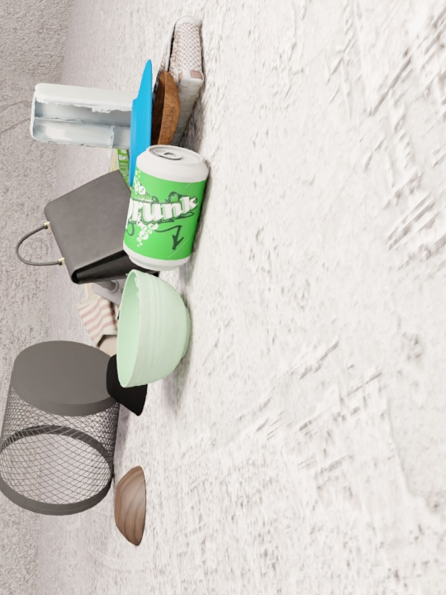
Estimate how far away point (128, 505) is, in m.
1.14
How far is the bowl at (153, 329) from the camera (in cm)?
96.5
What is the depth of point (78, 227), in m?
1.12
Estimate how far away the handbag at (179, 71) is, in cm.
105.6
